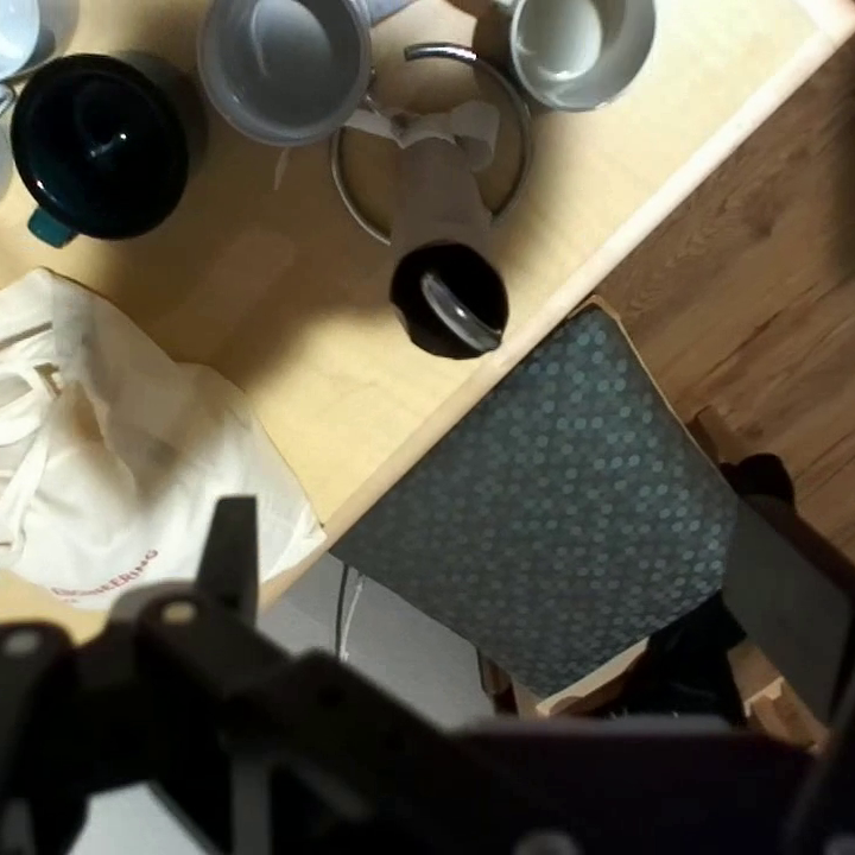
If the image were rotated by two quarter turns, would the black mug sit on the right or left?
[A] right
[B] left
[A] right
If a curtain were drawn across the photo starting from the left edge, would the black mug be hidden before the centre is?
[A] no
[B] yes
[B] yes
